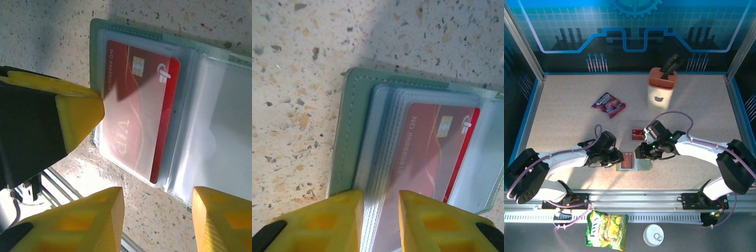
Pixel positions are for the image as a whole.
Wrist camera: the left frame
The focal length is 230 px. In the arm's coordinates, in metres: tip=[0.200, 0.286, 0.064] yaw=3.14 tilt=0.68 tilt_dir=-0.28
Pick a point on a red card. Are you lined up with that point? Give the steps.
Red card: pixel (142, 104)
Spot straight below the gripper: (210, 154)
Error right in the image ≈ -0.044 m
Error up in the image ≈ 0.025 m
Image right, in the arm's axes = (cos(yaw), sin(yaw)) = (cos(3.14), sin(3.14)) = (-1.000, 0.002)
Image up, in the arm's axes = (-sin(yaw), cos(yaw)) = (-0.002, -1.000)
Move = error right × image right + error up × image up = -0.044 × (-1.000, 0.002) + 0.025 × (-0.002, -1.000) = (0.044, -0.025) m
Goal = tip + move = (0.200, 0.286) + (0.044, -0.025) = (0.244, 0.261) m
Length of the move = √(0.044² + (-0.025)²) = 0.051 m
Lined up (within 0.02 m)? 0.051 ≥ 0.02, so no
